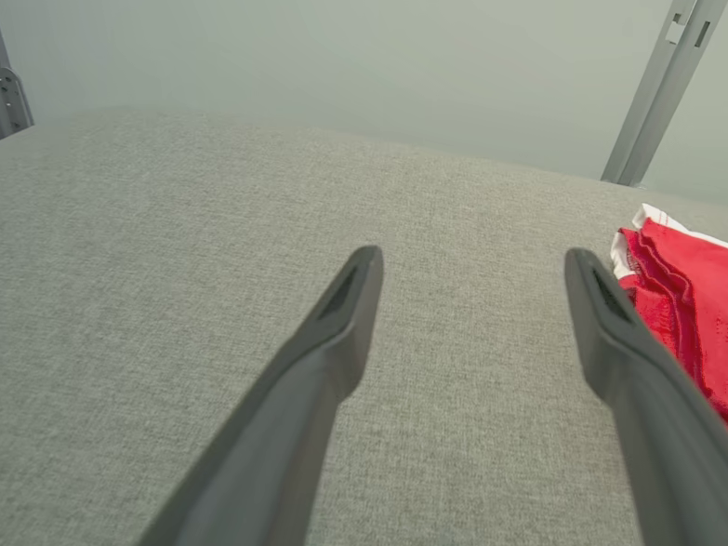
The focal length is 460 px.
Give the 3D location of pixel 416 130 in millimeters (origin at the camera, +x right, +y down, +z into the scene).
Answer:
(83, -230, 709)

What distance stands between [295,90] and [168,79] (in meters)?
0.201

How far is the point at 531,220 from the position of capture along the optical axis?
31.8 cm

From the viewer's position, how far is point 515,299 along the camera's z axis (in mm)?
252

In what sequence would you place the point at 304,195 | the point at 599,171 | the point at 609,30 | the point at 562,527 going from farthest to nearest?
the point at 599,171 → the point at 609,30 → the point at 304,195 → the point at 562,527

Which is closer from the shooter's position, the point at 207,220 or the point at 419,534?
the point at 419,534

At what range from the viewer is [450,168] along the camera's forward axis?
0.386 m

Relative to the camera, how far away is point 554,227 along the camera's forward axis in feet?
1.030

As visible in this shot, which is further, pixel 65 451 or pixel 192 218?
pixel 192 218

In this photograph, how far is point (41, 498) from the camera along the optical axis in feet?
0.585

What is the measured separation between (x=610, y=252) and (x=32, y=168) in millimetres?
405

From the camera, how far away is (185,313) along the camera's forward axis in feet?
0.783

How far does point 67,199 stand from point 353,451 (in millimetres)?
246

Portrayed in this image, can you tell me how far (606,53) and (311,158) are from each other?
1.581 ft

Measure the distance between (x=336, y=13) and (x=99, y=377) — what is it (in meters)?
0.586

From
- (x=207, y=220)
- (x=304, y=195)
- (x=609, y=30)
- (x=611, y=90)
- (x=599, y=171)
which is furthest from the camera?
(x=599, y=171)

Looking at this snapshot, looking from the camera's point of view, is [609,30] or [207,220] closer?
[207,220]

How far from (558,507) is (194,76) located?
76.9cm

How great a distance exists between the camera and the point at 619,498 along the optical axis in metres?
0.173

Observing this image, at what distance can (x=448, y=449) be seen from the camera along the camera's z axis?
0.620ft

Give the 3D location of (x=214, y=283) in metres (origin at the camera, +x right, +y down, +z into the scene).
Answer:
(-0.076, 0.004, 0.255)

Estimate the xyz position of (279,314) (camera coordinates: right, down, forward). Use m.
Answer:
(-0.041, 0.020, 0.239)

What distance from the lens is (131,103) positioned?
789mm
